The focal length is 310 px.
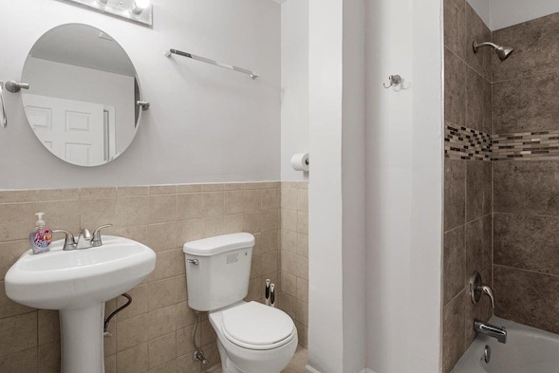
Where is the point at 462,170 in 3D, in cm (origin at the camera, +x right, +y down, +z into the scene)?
(95, -8, 159)

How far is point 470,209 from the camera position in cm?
167

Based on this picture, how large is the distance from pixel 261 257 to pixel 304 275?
0.33 m

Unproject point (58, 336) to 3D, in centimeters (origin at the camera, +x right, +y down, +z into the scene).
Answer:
(-103, 70, 145)

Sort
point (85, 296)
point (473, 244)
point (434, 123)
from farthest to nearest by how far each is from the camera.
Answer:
point (473, 244) > point (434, 123) > point (85, 296)

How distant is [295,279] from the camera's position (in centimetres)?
225

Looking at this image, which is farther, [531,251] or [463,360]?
[531,251]

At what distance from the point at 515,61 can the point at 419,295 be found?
155 centimetres

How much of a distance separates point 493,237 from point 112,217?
7.49 ft

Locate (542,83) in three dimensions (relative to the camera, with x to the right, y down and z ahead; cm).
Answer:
(152, -60, 177)

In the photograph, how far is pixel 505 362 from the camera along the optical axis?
1.72 m

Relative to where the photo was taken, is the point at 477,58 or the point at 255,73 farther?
the point at 255,73

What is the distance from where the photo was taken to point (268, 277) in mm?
2273

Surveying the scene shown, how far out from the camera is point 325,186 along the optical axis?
5.44 ft

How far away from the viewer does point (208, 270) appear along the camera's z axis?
1768mm

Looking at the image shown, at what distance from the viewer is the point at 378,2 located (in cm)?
162

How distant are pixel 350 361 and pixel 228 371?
69 cm

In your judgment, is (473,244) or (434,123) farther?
(473,244)

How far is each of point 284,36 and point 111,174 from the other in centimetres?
160

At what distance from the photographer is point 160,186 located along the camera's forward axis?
5.79 feet

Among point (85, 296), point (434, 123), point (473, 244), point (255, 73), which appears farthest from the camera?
point (255, 73)

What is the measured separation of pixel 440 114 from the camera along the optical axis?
4.58 feet

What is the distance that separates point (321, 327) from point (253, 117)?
4.73ft
